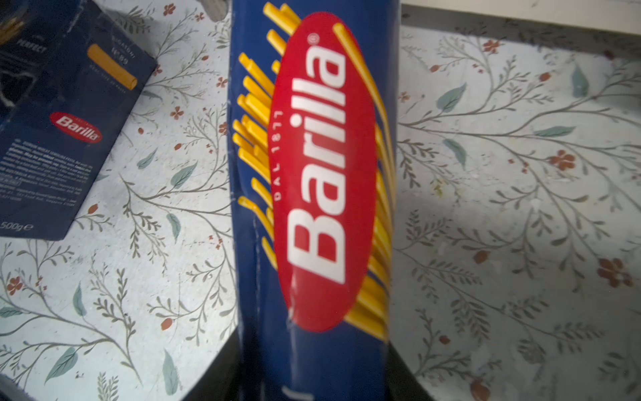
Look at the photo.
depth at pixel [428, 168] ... 18.1 cm
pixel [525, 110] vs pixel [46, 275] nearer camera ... pixel [525, 110]
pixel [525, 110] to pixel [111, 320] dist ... 38.1 cm
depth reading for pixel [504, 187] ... 17.0 cm
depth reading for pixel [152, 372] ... 17.7 cm
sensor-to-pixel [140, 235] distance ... 20.6 cm
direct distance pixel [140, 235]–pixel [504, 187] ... 30.8 cm
